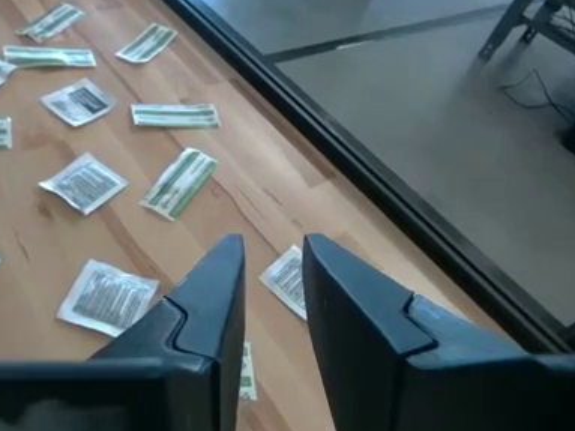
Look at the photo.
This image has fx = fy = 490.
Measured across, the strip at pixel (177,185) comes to 37 millimetres.
